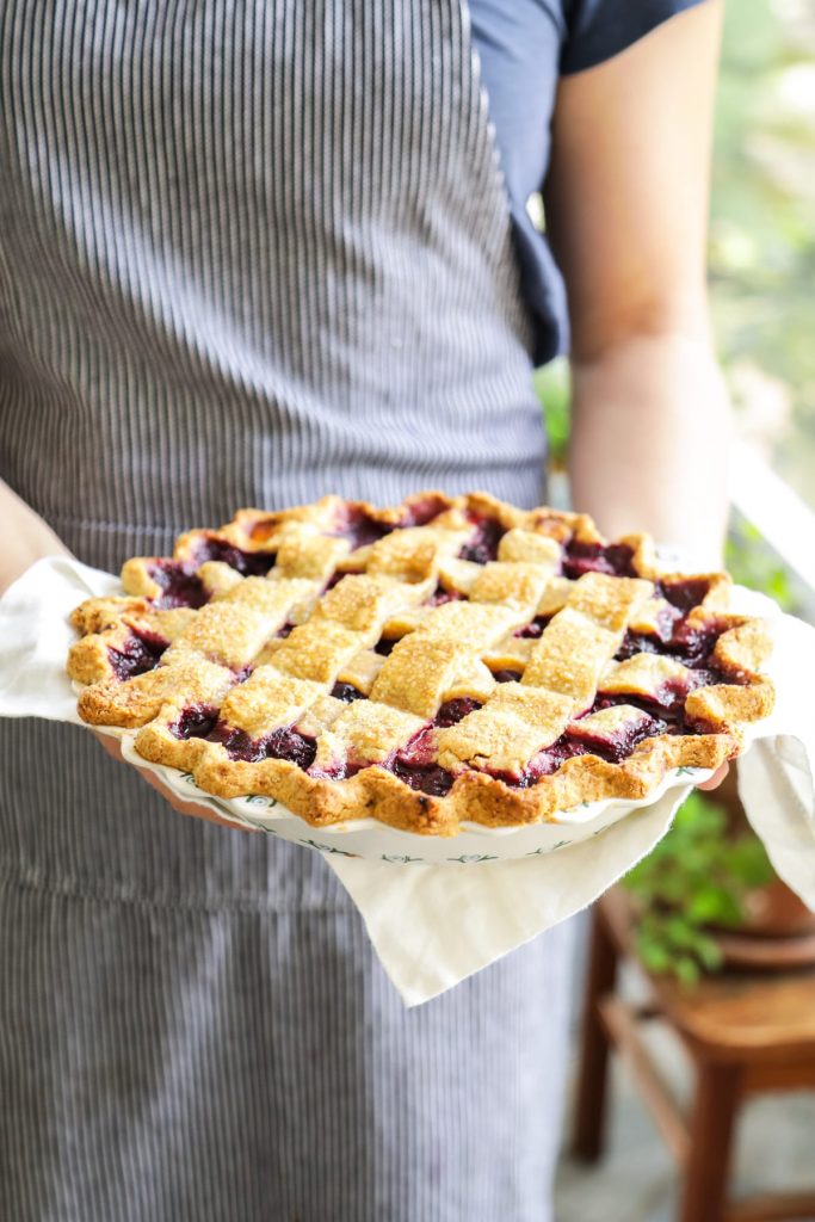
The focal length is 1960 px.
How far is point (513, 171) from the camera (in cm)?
92.5
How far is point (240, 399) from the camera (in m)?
0.915
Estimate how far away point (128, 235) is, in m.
0.882
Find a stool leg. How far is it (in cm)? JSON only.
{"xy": [594, 1047], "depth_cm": 153.8}
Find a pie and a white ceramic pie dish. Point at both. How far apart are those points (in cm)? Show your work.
Pie: at (420, 664), depth ≈ 78.5 cm
White ceramic pie dish: at (401, 841), depth ≈ 72.9 cm
Gap in the image plane ≈ 6.5 cm
Depth gap = 78.5 - 72.9 = 5.6 cm
Total distance = √(gap in the image plane² + depth gap²) = √(6.5² + 5.6²) = 8.6 cm
